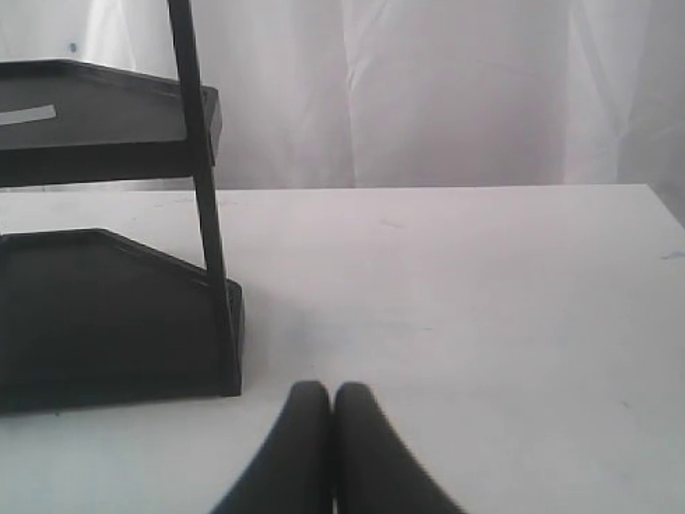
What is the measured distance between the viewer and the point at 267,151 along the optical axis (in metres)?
0.816

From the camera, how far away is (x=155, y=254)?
588 mm

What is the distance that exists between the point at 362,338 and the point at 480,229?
20.5 cm

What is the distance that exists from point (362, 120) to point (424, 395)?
0.420m

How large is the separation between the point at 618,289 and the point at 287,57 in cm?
42.0

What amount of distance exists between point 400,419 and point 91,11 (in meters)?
0.570

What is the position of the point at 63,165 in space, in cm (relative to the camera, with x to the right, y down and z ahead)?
(-14.4, -4.7, 35.3)

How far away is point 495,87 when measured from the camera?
0.768 metres

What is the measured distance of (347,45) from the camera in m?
0.745

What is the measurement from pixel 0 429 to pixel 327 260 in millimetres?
290

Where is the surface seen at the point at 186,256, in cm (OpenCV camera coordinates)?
(-14.3, -0.1, 62.9)

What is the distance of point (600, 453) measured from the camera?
402 millimetres

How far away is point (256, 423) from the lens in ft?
1.414

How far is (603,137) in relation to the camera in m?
0.801

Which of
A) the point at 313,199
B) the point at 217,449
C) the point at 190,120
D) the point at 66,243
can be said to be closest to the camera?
the point at 190,120

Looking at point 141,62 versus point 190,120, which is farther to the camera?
point 141,62

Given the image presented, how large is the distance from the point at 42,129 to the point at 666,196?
2.334 ft

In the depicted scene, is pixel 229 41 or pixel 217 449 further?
pixel 229 41

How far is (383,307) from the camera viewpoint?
541mm

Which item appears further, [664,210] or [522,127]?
[522,127]

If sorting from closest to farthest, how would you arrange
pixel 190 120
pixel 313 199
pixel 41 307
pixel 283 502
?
1. pixel 283 502
2. pixel 190 120
3. pixel 41 307
4. pixel 313 199

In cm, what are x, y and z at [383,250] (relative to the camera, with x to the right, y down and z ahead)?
(3.7, -0.6, 62.3)

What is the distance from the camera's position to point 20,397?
43.5 cm
